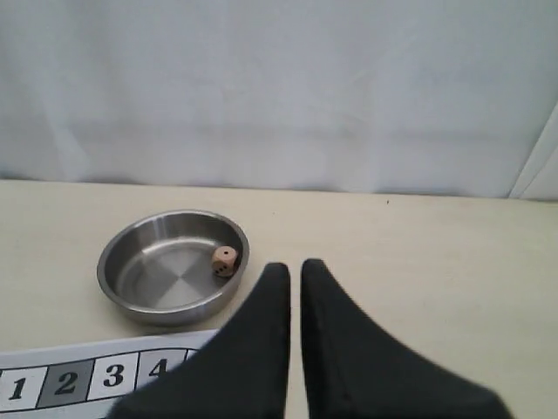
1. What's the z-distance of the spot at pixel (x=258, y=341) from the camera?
7.5 cm.
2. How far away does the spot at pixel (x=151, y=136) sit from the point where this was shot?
68.3 cm.
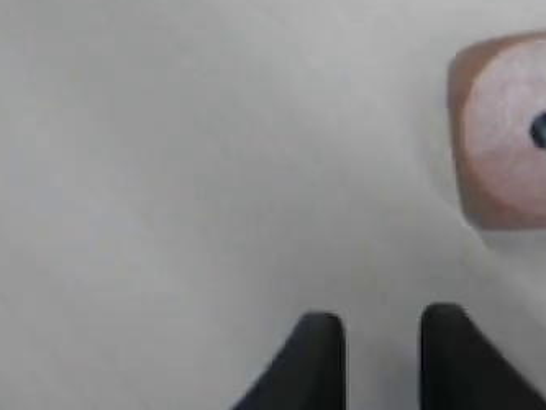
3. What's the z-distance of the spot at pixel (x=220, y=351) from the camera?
16.4 cm.
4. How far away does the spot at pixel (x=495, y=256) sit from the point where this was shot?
14.9 cm.
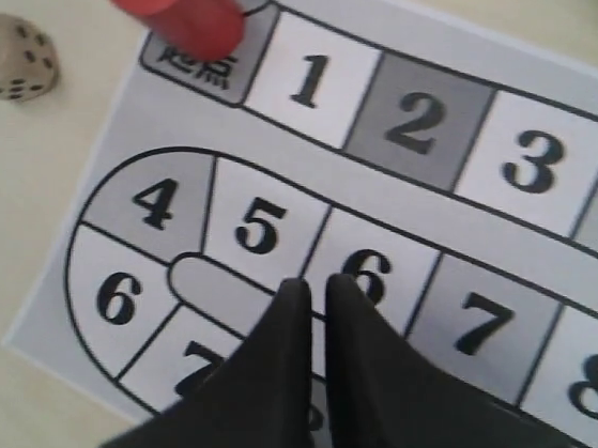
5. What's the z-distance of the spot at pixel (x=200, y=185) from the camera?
22.8 cm.
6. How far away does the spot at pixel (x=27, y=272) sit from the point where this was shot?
24.3 cm.
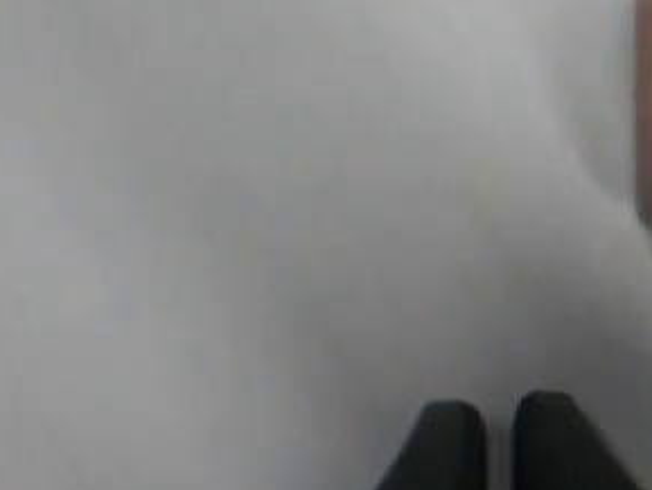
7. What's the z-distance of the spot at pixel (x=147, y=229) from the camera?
14.0 cm.
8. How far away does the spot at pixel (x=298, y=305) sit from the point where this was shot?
13.6 cm.
